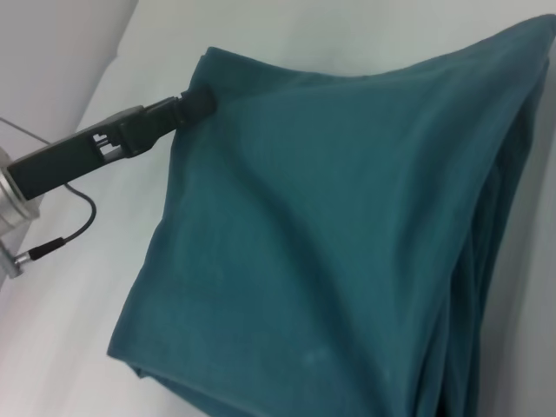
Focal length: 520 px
**Question:** How far is the spot at (x=460, y=43) from me, looking through this camera?
**Answer:** Around 31.0 cm

**Question:** the depth at the spot at (x=109, y=32)?
**Answer:** Around 83.1 cm

**Question:** the depth at the spot at (x=144, y=287)?
**Answer:** Around 35.0 cm

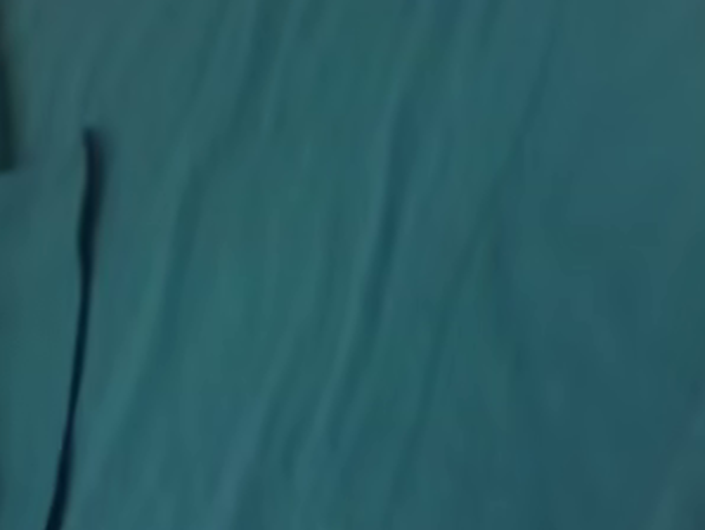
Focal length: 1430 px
**Question:** How far is the shirt located at (x=450, y=287) from me, looking through this camera?
**Answer:** Around 31.9 cm

**Question:** the depth at the spot at (x=677, y=176)?
**Answer:** Around 27.5 cm

**Question:** the depth at the spot at (x=618, y=67)?
**Answer:** Around 29.9 cm

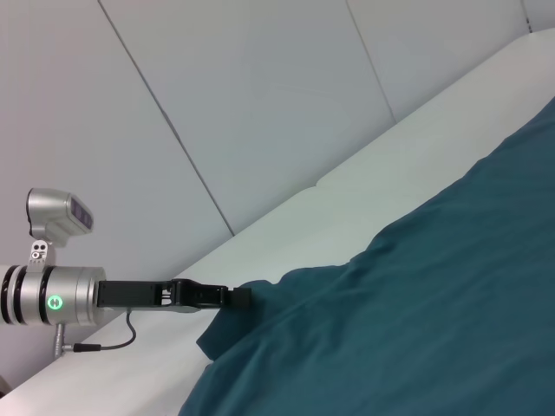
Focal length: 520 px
**Question:** How far is the spot at (x=169, y=324) from me, looking through this camera?
**Answer:** Around 67.9 cm

**Question:** the depth at the pale panelled wall located at (x=261, y=105)?
**Answer:** Around 87.8 cm

**Question:** the depth at the spot at (x=411, y=280)?
**Answer:** Around 47.6 cm

